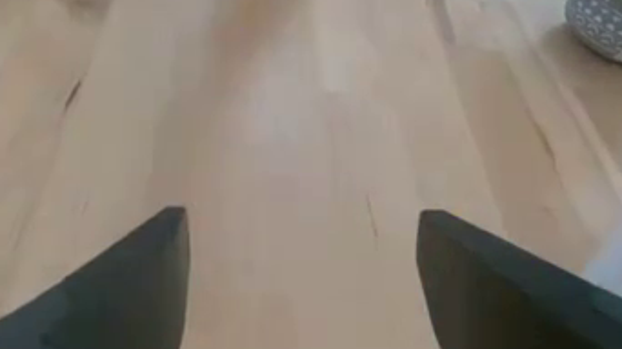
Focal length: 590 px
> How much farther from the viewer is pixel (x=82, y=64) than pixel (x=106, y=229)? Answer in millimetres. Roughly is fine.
Just about 68 millimeters.
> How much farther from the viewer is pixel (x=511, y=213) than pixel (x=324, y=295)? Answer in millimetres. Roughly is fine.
Just about 69 millimeters.
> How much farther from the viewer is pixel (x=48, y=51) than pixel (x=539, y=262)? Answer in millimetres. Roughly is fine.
Just about 244 millimeters.
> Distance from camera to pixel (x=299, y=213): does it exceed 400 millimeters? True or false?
False
